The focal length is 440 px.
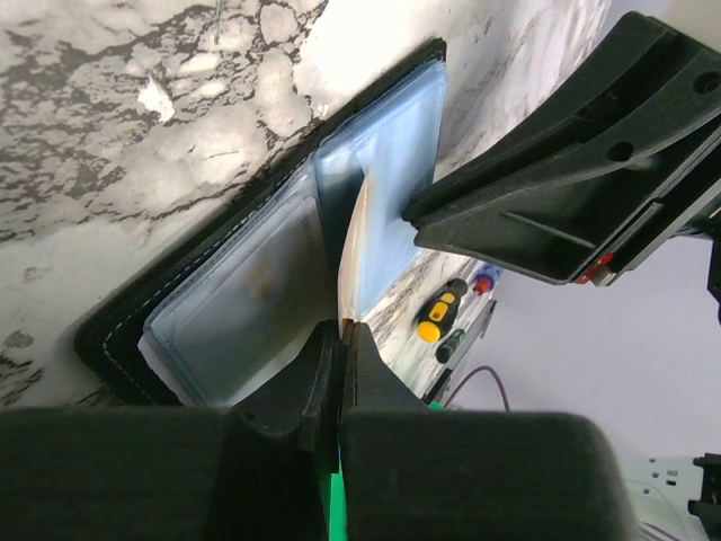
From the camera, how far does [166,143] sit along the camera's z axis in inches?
3.44

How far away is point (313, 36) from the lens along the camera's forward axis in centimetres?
11.1

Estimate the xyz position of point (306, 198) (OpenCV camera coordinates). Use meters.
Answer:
(-0.017, -0.022, 0.128)

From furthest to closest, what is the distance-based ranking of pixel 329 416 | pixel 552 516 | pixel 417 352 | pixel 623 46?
pixel 417 352, pixel 623 46, pixel 329 416, pixel 552 516

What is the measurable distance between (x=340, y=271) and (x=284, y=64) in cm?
5.9

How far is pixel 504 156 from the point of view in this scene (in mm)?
176

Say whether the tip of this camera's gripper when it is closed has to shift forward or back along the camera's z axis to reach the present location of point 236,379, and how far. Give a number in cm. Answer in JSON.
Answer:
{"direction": "back", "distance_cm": 1.9}

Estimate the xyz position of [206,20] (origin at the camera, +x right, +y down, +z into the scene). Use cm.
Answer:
(-3.0, -4.9, 8.3)

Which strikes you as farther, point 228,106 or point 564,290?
point 564,290

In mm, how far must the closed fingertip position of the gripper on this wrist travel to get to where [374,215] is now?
44

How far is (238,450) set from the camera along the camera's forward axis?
37 millimetres

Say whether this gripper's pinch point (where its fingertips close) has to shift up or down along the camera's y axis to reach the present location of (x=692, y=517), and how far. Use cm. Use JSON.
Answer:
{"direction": "down", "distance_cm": 19.3}

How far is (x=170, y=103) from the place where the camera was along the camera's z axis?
0.277 ft

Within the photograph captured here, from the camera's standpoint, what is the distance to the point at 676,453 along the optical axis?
73.8 centimetres

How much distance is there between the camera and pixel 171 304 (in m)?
0.098

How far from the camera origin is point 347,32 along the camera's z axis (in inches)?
4.79

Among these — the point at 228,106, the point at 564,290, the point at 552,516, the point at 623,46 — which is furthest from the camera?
the point at 564,290

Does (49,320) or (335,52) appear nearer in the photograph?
(49,320)

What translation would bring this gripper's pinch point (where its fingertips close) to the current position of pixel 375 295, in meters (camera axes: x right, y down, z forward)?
(0.012, -0.010, 0.050)

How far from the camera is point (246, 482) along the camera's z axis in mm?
40

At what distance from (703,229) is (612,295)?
0.542m

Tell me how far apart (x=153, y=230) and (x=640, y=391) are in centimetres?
84.7

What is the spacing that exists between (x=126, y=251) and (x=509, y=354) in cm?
84.9

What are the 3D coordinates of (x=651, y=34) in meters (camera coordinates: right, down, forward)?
(0.110, -0.093, 0.168)

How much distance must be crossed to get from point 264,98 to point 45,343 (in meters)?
0.070

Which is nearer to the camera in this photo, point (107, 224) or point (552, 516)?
point (552, 516)

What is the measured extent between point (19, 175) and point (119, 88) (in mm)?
21
